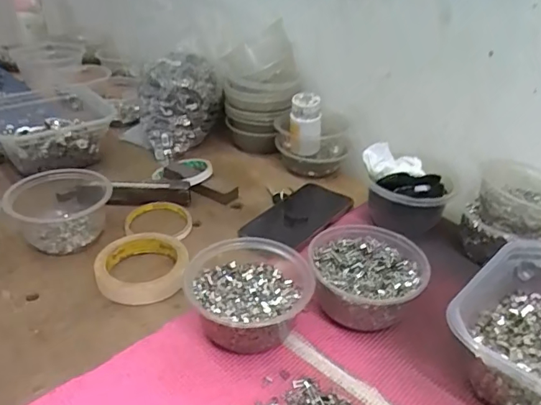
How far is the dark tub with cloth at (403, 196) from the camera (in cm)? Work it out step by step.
Edges: (409, 156), (409, 237)
True span ~ 10.2 cm
Span in pixels = 237 - 156 = 81 px
Focal length ~ 490 px
Depth = focal length * true span / span in pixels = 490 * 10.2 / 81 = 61.7 cm
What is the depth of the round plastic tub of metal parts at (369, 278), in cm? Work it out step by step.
Edges: (312, 270), (431, 271)
True span ~ 11.9 cm
Span in pixels = sqrt((431 - 312)**2 + (271 - 270)**2) = 119 px
Depth = focal length * true span / span in pixels = 490 * 11.9 / 119 = 49.0 cm
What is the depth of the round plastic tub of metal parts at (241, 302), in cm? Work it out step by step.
Edges: (182, 288), (315, 288)
True span ~ 12.5 cm
Span in pixels = 315 - 182 = 133 px
Depth = focal length * true span / span in pixels = 490 * 12.5 / 133 = 46.1 cm
